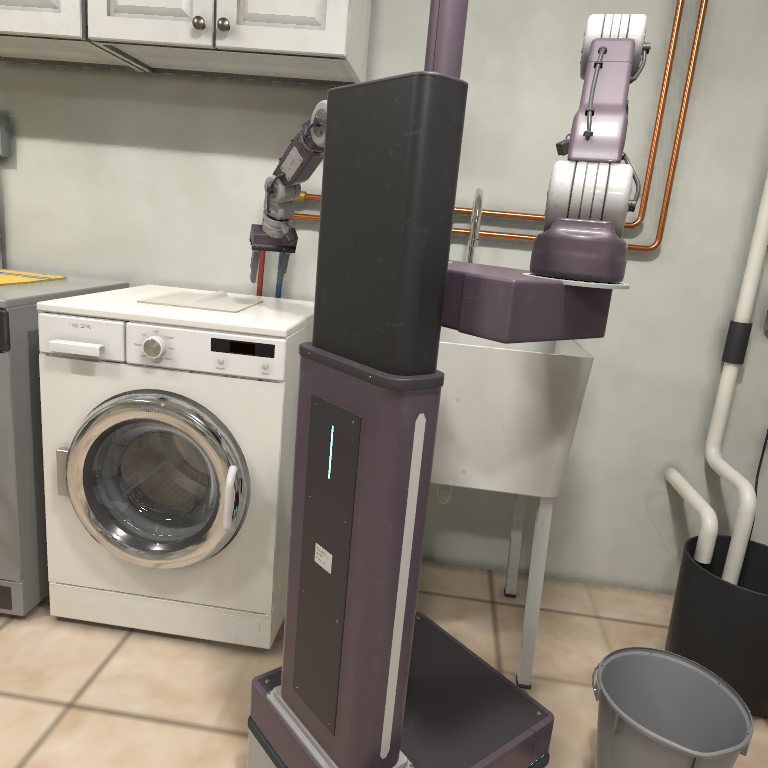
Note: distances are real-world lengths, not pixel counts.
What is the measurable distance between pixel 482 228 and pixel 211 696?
1.444 meters

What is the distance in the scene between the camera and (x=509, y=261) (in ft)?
6.195

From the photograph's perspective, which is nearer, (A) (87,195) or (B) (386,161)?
(B) (386,161)

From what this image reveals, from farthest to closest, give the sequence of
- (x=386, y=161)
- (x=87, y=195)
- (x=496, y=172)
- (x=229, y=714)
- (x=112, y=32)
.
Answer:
(x=87, y=195)
(x=496, y=172)
(x=112, y=32)
(x=229, y=714)
(x=386, y=161)

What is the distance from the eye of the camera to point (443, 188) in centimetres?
78.5

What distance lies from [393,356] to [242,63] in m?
1.287

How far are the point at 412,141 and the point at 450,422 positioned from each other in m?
0.766

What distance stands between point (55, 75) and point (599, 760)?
2319mm

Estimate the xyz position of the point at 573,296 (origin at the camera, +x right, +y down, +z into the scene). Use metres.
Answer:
(0.254, -0.117, 0.837)

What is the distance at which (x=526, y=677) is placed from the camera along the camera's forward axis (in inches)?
61.73

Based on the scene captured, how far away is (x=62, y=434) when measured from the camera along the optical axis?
152.9 cm

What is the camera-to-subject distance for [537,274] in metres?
0.860

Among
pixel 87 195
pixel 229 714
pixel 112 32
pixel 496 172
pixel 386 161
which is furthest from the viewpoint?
pixel 87 195

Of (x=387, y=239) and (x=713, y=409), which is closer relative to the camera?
(x=387, y=239)

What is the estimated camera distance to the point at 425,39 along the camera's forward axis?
5.821 feet

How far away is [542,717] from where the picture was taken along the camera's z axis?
3.783 feet

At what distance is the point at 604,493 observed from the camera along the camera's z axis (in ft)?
6.631

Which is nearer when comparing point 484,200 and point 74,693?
point 74,693

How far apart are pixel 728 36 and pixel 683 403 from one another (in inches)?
40.43

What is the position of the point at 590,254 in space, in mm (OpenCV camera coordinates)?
(267, -168, 810)

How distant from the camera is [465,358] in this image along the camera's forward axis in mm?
1367

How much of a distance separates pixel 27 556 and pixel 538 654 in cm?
138.6

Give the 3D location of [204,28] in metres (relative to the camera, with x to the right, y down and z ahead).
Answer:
(-0.438, -0.868, 1.528)
